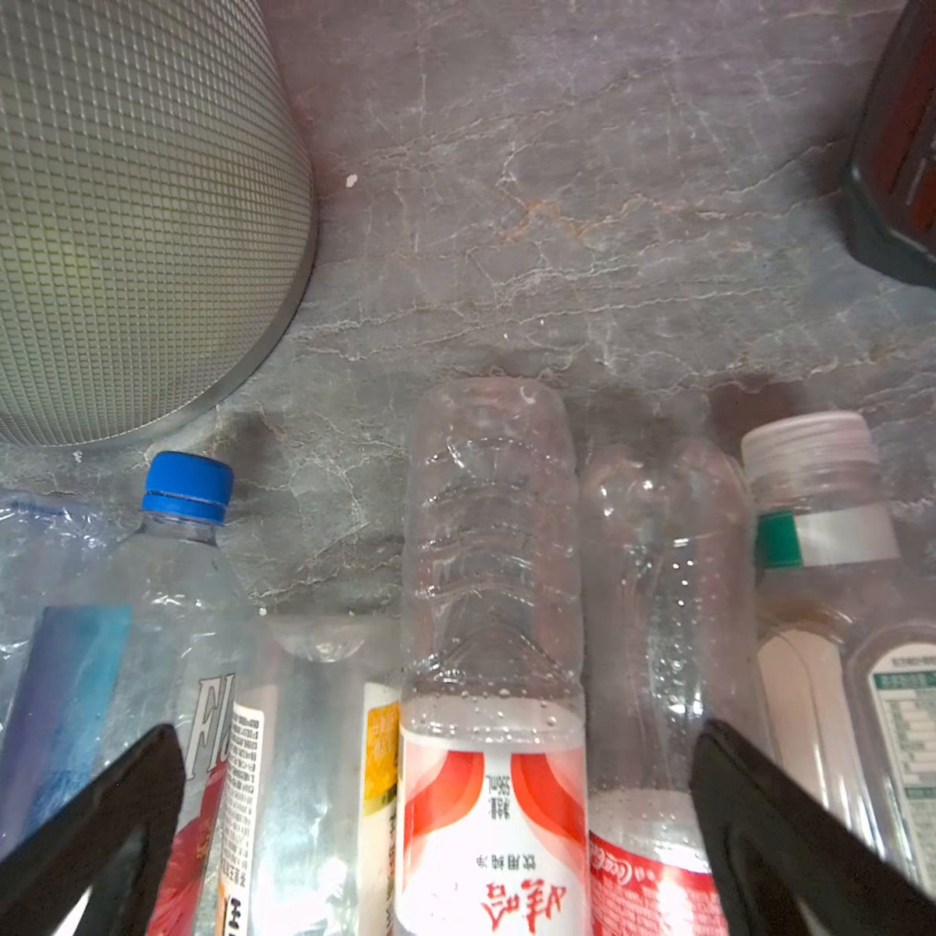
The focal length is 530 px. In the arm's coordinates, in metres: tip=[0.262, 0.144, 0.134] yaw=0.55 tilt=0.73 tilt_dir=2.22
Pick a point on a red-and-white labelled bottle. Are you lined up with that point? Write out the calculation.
Red-and-white labelled bottle: pixel (488, 809)
Going straight down, the gripper lands at: (452, 697)
Gap right in the image ≈ 0.010 m
Gap up in the image ≈ -0.027 m
Image right, in the arm's axes = (cos(yaw), sin(yaw)) = (cos(0.55), sin(0.55)) = (0.853, 0.523)
Image up, in the arm's axes = (-sin(yaw), cos(yaw)) = (-0.523, 0.853)
Move = gap right × image right + gap up × image up = 0.010 × (0.853, 0.523) + (-0.027) × (-0.523, 0.853) = (0.023, -0.018) m
New position = tip + move = (0.262, 0.144) + (0.023, -0.018) = (0.285, 0.126) m
Distance to move = √(0.023² + (-0.018)²) = 0.029 m
Lined up (within 0.02 m)? 0.029 ≥ 0.02, so no
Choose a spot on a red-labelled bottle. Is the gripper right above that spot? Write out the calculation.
Red-labelled bottle: pixel (656, 883)
Going straight down, the gripper lands at: (452, 697)
Gap right in the image ≈ 0.058 m
Gap up in the image ≈ -0.045 m
Image right, in the arm's axes = (cos(yaw), sin(yaw)) = (cos(0.55), sin(0.55)) = (0.853, 0.523)
Image up, in the arm's axes = (-sin(yaw), cos(yaw)) = (-0.523, 0.853)
Move = gap right × image right + gap up × image up = 0.058 × (0.853, 0.523) + (-0.045) × (-0.523, 0.853) = (0.073, -0.008) m
New position = tip + move = (0.262, 0.144) + (0.073, -0.008) = (0.335, 0.136) m
Distance to move = √(0.073² + (-0.008)²) = 0.073 m
Lined up (within 0.02 m)? 0.073 ≥ 0.02, so no
